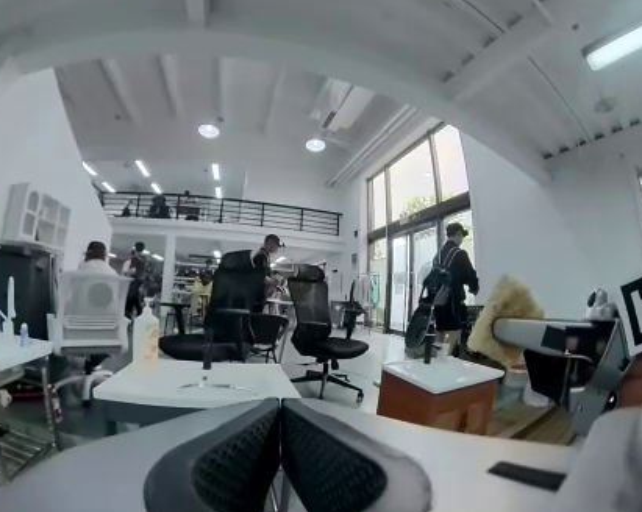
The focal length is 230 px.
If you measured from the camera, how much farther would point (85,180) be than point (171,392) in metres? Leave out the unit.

2.10

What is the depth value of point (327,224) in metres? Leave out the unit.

7.21

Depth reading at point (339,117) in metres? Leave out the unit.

5.18

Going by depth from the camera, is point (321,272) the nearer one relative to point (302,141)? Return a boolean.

True

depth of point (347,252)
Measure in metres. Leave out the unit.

6.91

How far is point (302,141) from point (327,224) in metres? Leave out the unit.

2.48

